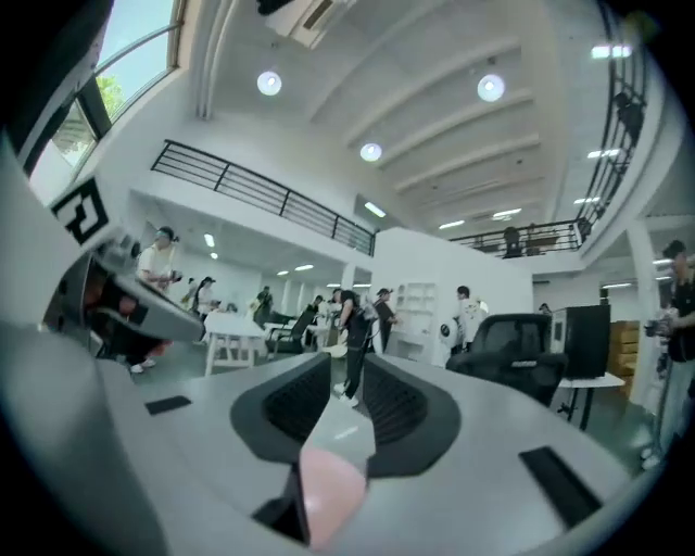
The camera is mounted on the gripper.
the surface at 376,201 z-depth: 5.377 m.
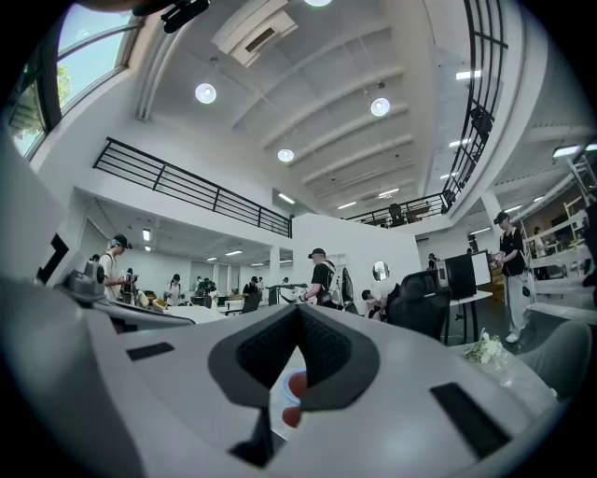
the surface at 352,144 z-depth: 4.801 m.
